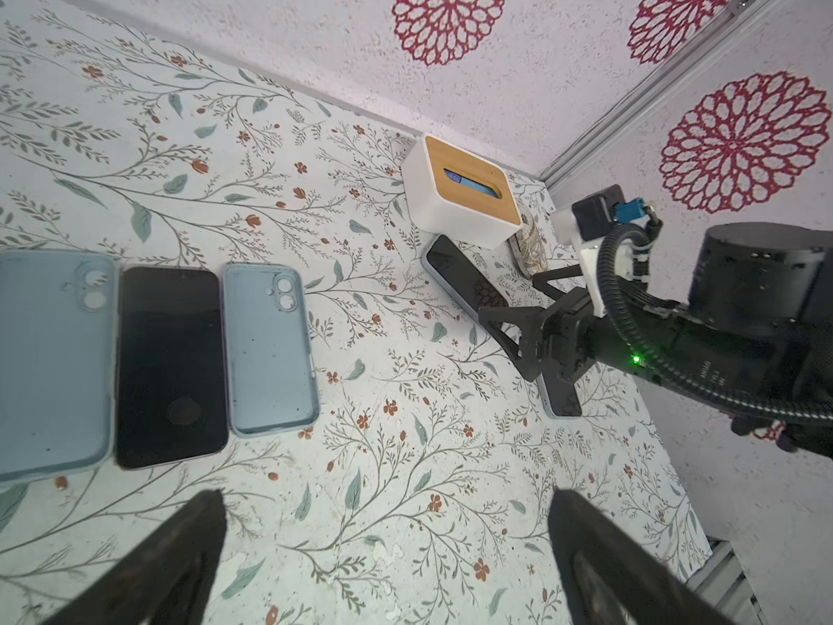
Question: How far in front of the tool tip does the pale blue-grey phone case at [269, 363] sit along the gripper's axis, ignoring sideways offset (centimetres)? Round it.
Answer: 20 centimetres

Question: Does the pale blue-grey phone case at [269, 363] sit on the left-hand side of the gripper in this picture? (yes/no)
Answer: yes

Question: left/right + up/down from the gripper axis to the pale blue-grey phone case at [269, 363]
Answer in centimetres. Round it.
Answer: left by 11 centimetres and down by 9 centimetres

